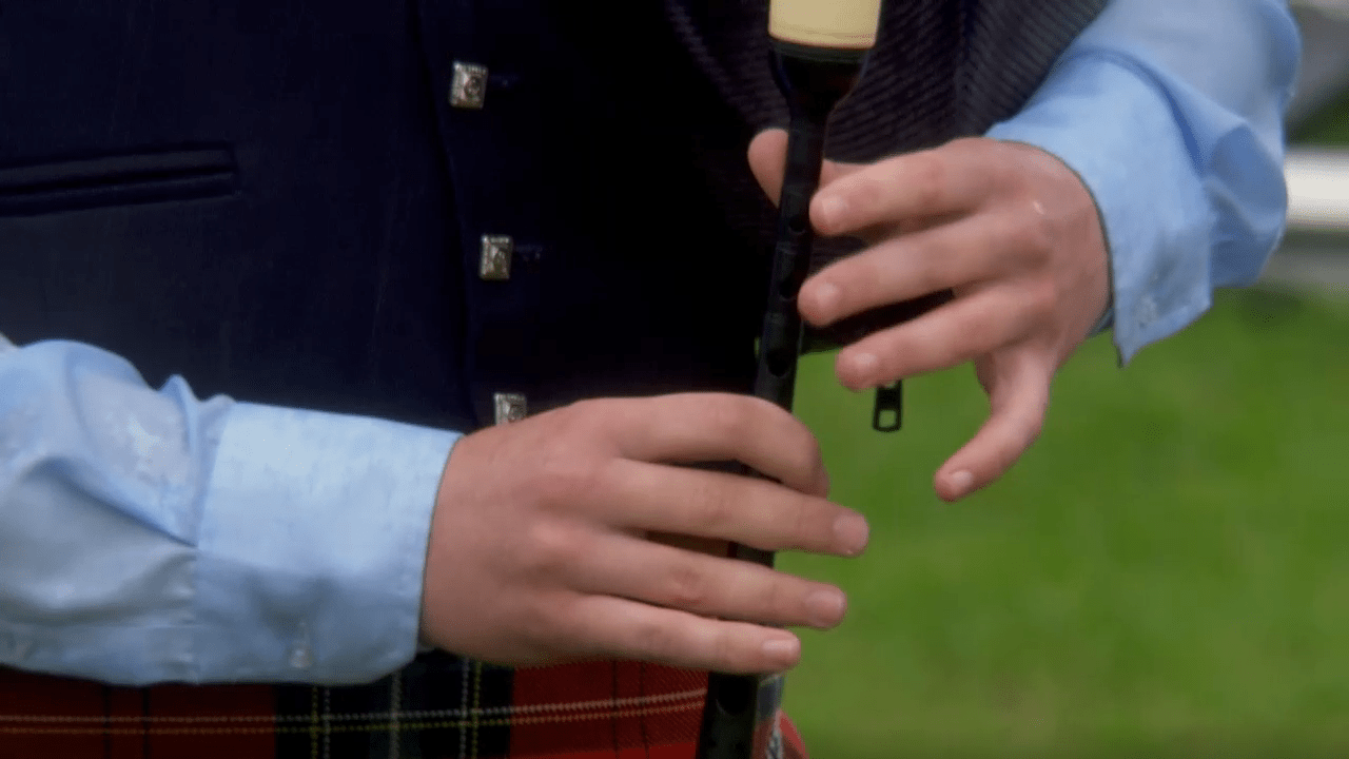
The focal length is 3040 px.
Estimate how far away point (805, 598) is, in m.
0.978
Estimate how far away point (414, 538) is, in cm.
100.9
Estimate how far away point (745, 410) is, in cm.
97.2
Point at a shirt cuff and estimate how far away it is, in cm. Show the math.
Position in the image: (1128, 190)
Endpoints: (1077, 57), (1181, 327)
Size in pixels = sqrt((1181 - 1077)**2 + (327 - 57)**2) = 289 px
Real size ~ 10.5 cm
Distance from the camera = focal length * real size / size in pixels = 3040 * 10.5 / 289 = 110.4 cm
